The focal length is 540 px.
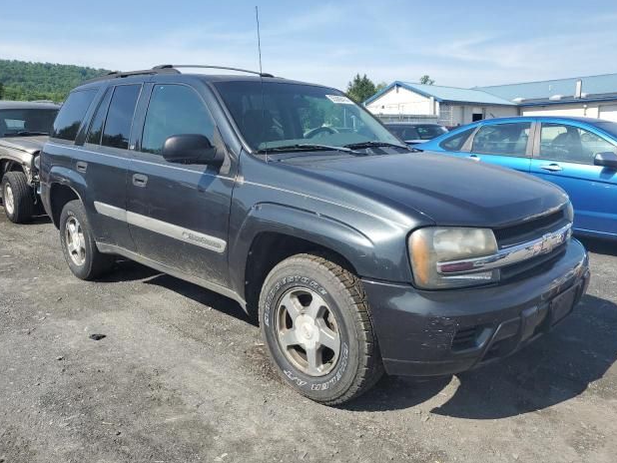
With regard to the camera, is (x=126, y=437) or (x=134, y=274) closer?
(x=126, y=437)

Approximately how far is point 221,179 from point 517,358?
7.28 feet

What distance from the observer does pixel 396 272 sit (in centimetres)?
250

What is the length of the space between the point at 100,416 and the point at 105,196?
81.0 inches

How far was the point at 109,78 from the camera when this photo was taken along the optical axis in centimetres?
478

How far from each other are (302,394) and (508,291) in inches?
49.6

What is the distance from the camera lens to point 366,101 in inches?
1950

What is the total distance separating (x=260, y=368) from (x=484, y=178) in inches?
71.4

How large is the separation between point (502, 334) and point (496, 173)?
1.25 m

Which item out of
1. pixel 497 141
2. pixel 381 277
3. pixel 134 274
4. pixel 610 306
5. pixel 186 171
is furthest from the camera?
pixel 497 141

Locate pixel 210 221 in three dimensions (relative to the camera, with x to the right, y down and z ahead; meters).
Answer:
(-0.62, -0.07, 3.40)

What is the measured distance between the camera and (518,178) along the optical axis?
11.0 feet

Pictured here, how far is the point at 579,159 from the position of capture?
19.9 ft

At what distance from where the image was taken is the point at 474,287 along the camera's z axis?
2.53 metres

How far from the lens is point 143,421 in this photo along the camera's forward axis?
2822mm

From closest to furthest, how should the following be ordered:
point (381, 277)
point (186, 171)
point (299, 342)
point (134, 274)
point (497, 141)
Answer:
1. point (381, 277)
2. point (299, 342)
3. point (186, 171)
4. point (134, 274)
5. point (497, 141)

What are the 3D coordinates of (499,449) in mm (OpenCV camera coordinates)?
(909, 1037, 2557)

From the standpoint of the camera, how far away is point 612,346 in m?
3.65

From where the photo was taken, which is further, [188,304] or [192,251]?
[188,304]

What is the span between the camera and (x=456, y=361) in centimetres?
252

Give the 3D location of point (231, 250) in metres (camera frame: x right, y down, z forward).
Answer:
(-0.47, 0.12, 3.28)

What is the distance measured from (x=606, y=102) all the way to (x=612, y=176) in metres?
35.3

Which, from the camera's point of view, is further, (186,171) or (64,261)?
(64,261)
